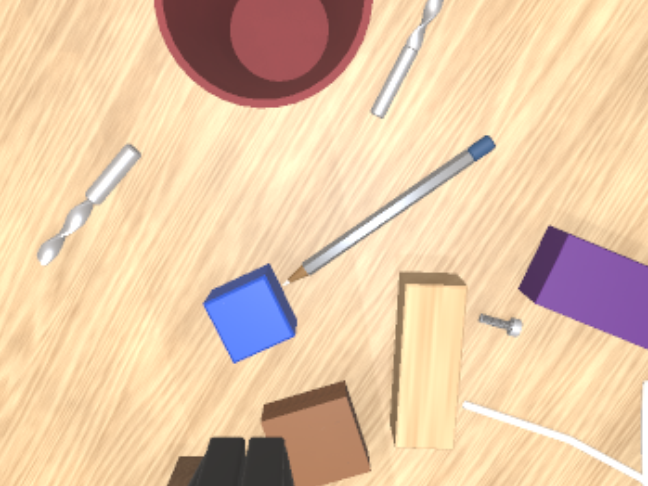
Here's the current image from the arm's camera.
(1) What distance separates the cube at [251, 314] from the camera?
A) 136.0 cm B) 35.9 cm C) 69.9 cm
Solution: B
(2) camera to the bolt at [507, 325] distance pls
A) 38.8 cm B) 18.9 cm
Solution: A
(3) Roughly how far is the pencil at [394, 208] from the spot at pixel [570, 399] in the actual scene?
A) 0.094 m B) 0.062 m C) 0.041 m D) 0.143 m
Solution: D
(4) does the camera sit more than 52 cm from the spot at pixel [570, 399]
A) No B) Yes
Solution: A
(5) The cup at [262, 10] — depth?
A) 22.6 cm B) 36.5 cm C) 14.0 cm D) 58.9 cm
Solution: B
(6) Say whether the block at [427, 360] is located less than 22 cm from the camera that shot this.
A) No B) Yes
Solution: A
